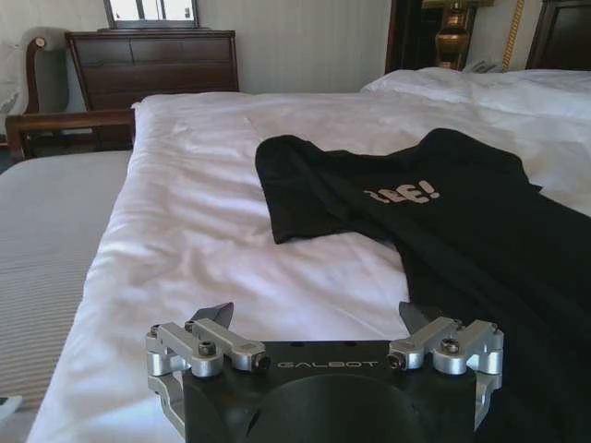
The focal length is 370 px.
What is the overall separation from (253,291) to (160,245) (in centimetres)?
16.0

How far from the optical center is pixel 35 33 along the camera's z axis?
7.235ft

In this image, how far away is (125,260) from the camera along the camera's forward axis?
1.423ft

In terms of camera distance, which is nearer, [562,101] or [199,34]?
[562,101]

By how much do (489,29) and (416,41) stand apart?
1.161 m

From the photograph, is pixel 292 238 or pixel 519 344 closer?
pixel 519 344

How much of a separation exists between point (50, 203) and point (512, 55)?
2.537 m

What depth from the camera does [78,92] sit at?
290.9cm

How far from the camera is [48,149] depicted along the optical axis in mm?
2764

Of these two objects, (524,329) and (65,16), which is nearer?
(524,329)

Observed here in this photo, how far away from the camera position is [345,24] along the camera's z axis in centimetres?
335.1

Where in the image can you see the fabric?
[443,222]

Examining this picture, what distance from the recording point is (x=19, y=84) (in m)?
2.308

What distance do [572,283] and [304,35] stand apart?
135.86 inches

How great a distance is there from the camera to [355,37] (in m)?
3.424

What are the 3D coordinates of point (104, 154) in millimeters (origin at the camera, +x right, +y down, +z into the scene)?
(-726, -273, 1372)

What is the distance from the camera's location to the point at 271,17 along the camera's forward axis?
124.46 inches

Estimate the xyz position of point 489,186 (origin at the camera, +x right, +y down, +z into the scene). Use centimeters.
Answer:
(32.0, -6.6, 59.8)
